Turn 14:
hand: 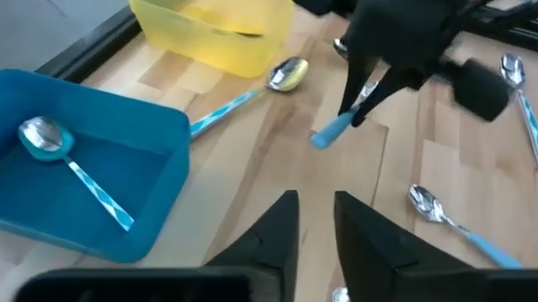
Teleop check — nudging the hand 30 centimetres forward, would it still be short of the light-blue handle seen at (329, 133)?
no
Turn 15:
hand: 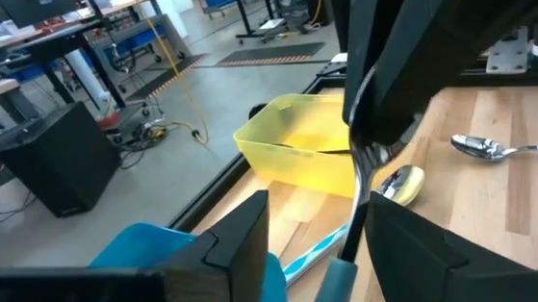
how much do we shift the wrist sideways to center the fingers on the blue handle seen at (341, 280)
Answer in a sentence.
Centering the tool tip on the blue handle seen at (341, 280) calls for a sideways translation of 0.4 centimetres right.
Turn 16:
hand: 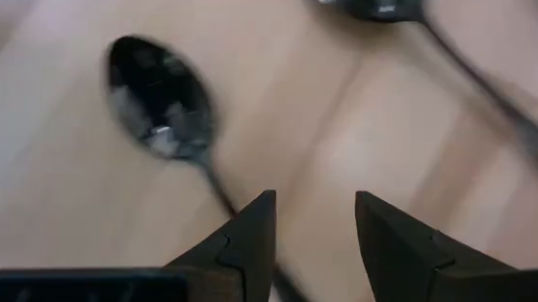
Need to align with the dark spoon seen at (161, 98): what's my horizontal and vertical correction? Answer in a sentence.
Aiming the tool tip at the dark spoon seen at (161, 98) without moving forward requires 6.3 centimetres left and 3.1 centimetres up.
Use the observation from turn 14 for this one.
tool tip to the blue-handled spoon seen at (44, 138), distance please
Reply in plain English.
Straight-line range from the fingertips to the blue-handled spoon seen at (44, 138): 30.3 centimetres.
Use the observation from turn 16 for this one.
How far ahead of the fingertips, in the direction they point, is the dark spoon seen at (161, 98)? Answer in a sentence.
Along the tool axis, the dark spoon seen at (161, 98) sits beyond the tool tip by 3.2 centimetres.
